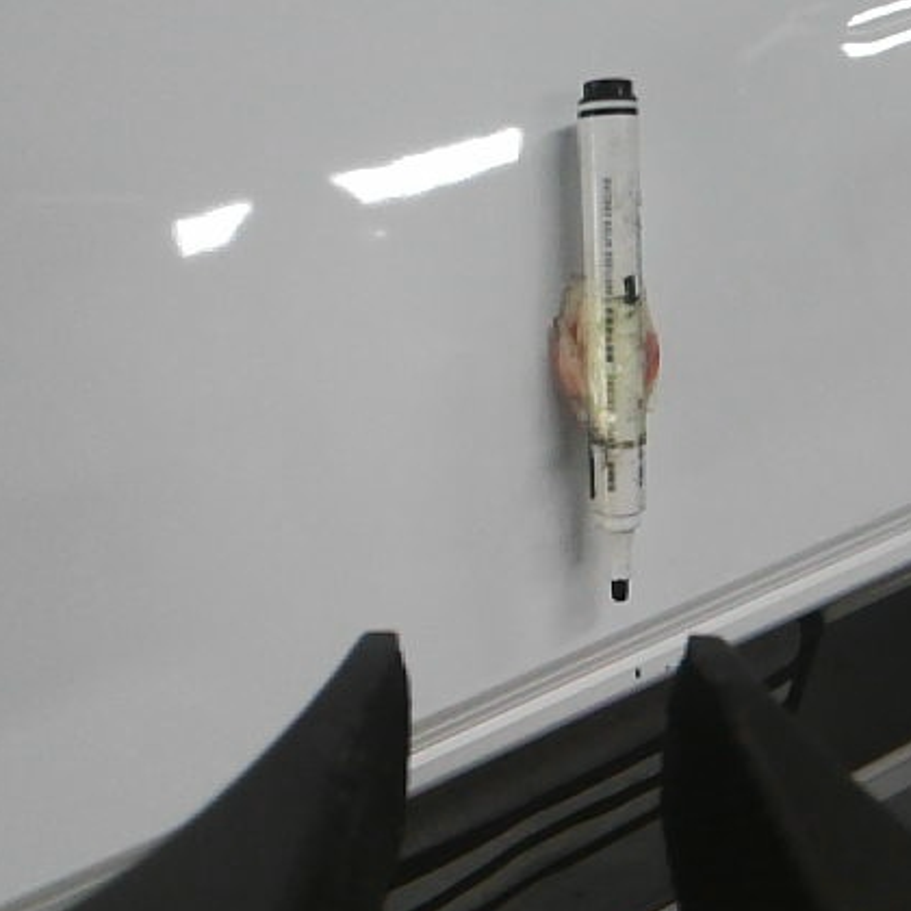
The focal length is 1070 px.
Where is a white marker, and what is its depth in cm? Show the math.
Location: (608, 113)
Edge pixels: (610, 79), (615, 599)
Size in pixels = sqrt((615 - 610)**2 + (599 - 79)**2) = 520 px
Actual size ~ 13.9 cm
Depth = focal length * actual size / size in pixels = 1070 * 13.9 / 520 = 28.6 cm
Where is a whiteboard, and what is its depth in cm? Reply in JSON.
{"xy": [202, 415], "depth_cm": 26.6}
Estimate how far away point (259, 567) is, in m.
0.28
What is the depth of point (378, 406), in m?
0.28
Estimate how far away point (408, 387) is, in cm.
28.4
